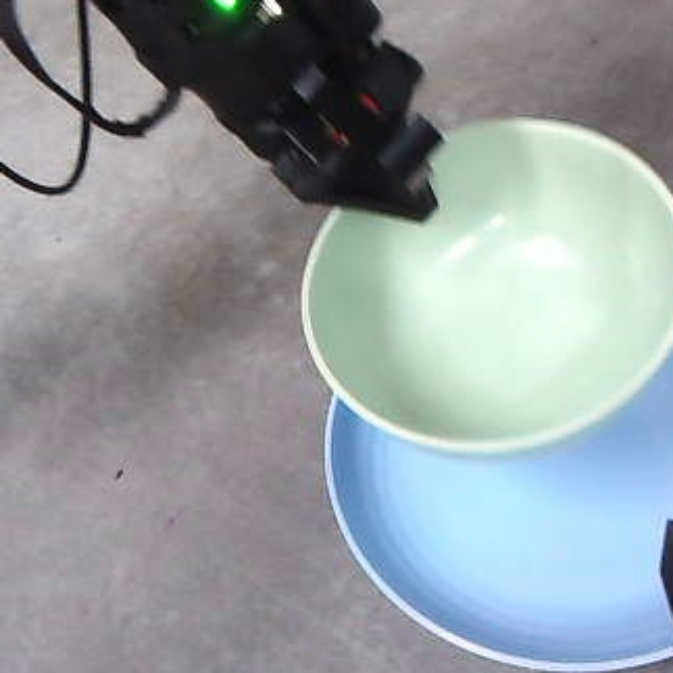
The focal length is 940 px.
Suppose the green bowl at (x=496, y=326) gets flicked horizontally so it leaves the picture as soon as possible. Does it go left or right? right
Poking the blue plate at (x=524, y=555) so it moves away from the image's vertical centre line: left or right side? left
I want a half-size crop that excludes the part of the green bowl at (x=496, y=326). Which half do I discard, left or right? right
